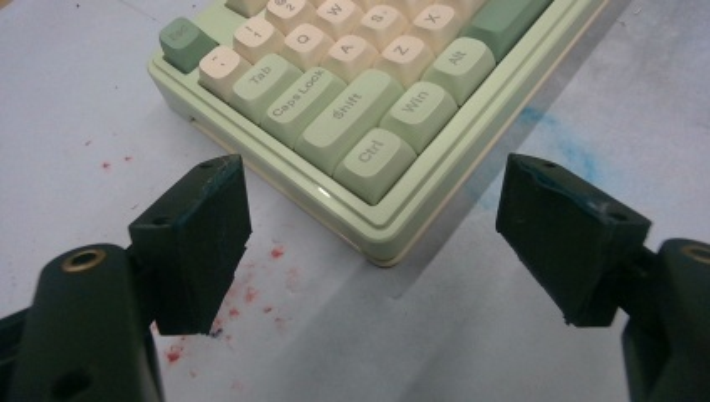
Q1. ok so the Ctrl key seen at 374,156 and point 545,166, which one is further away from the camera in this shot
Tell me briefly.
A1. Farther: the Ctrl key seen at 374,156

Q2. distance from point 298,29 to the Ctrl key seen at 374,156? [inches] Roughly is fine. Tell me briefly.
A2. Around 3 in, point to point.

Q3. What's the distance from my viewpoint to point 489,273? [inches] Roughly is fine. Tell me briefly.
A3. Around 5 in.

